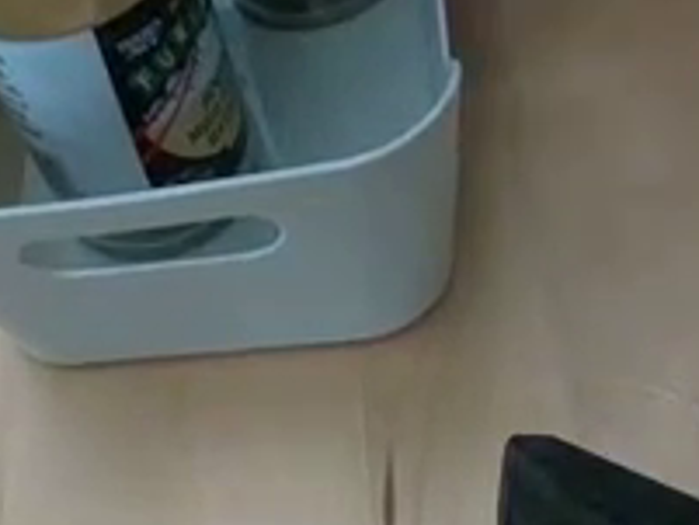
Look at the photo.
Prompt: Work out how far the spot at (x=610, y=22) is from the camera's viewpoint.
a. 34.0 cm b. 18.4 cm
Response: a

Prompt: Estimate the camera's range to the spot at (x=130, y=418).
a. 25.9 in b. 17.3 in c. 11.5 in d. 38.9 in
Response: c

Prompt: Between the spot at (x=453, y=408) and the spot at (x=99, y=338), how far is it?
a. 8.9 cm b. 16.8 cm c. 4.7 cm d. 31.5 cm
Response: a

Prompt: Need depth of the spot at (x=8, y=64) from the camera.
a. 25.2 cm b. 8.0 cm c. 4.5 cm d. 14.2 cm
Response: a

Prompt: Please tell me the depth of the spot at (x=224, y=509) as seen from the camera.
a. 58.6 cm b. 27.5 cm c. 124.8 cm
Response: b

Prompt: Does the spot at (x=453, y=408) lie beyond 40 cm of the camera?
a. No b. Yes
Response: a

